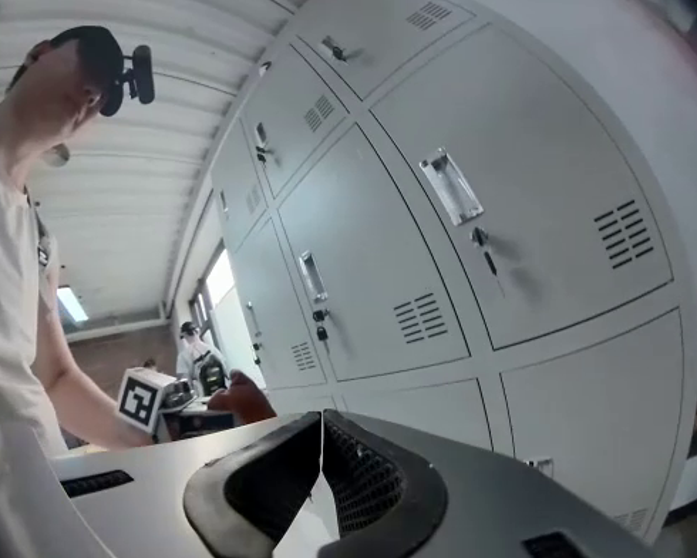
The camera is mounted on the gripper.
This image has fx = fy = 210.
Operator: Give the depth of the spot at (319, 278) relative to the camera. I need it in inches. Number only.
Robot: 10.7
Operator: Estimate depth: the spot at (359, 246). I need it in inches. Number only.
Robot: 9.2
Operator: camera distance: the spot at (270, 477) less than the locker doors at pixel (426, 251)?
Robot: Yes
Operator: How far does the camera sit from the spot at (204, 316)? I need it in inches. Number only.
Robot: 107.9
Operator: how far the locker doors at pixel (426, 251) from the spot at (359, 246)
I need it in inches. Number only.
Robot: 2.8
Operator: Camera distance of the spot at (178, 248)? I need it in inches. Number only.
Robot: 83.3
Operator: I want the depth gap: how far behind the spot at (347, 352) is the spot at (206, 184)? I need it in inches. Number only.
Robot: 50.8
